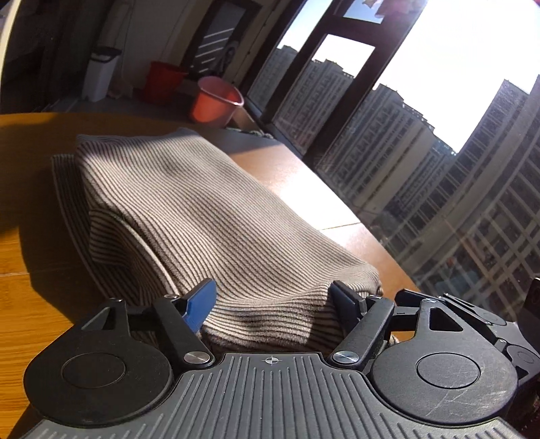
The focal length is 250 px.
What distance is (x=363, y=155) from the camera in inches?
49.36

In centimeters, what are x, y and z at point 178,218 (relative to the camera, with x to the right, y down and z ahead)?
(-5.9, -0.4, 15.6)

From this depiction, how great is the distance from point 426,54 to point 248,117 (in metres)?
1.440

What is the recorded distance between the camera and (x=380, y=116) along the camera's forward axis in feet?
3.799

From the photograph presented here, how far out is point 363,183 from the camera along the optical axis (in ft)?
4.157

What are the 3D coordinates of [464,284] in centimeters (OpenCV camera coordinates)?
(86.8, 26.9, 86.6)

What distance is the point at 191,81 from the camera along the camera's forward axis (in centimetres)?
202.8

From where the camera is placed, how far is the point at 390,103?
1.106 metres

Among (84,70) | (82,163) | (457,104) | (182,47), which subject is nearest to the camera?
(82,163)

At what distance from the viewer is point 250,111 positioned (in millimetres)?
2024

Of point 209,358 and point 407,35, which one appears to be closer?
point 209,358

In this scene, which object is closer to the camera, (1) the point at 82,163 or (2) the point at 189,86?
(1) the point at 82,163

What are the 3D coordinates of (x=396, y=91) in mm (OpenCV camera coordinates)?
(656, -692, 1072)

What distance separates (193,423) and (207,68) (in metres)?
2.569

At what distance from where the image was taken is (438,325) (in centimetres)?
7.5

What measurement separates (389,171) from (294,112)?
90.2 centimetres

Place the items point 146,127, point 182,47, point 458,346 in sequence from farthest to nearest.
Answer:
point 182,47 → point 146,127 → point 458,346

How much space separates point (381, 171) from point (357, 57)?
0.753 m

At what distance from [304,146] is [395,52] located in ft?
2.832

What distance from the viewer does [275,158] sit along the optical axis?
0.439 m

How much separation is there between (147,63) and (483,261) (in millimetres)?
2660

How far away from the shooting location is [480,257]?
0.812 meters

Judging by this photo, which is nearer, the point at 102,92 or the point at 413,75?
the point at 413,75
